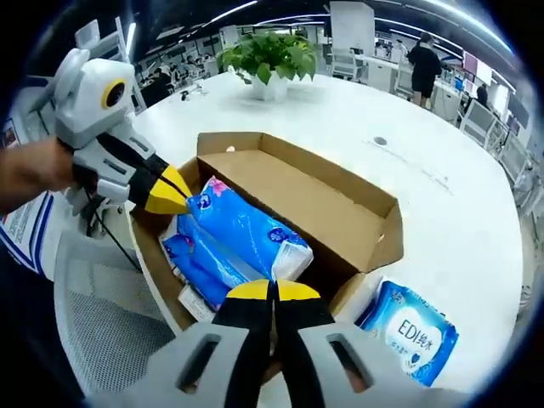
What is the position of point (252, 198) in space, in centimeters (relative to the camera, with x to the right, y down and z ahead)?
(-2.5, -0.3, 21.4)

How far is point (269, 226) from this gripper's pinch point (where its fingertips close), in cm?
4.0

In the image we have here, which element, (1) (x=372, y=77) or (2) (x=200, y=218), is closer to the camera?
(2) (x=200, y=218)

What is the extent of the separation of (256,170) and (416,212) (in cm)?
30.7

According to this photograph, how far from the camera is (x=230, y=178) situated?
0.235m

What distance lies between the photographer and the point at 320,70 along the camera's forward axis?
3.564 m

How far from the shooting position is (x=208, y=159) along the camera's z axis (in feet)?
0.914

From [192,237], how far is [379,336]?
22.4 cm

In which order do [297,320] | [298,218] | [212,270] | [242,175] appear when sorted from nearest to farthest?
[297,320] < [212,270] < [298,218] < [242,175]

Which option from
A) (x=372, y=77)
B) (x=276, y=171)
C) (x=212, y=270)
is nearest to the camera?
(x=212, y=270)

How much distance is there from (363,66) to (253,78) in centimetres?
288.2

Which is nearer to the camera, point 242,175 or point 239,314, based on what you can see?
point 239,314

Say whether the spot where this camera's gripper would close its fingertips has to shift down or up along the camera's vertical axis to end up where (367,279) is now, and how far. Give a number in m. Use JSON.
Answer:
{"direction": "down", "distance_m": 0.053}

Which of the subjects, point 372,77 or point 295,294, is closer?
point 295,294

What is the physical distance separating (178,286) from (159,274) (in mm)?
36

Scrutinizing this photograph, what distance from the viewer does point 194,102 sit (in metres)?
0.826

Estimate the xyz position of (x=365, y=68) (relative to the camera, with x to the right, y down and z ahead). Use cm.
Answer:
(158.3, -227.4, 213.1)

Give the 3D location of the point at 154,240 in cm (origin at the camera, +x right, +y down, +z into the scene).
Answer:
(-19.7, 6.6, 24.7)

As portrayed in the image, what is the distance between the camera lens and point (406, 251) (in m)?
0.218

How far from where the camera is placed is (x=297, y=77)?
0.881 meters

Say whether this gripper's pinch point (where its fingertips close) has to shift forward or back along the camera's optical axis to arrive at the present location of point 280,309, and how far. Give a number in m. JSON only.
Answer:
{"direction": "back", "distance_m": 0.054}

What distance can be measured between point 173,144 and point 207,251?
1.762ft

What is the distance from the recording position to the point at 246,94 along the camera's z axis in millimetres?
738

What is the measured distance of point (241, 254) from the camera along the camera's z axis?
0.420ft

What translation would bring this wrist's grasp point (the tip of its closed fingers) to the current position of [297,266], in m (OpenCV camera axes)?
(0.008, -0.006, 0.001)

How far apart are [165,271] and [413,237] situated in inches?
15.25

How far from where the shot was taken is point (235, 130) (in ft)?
1.657
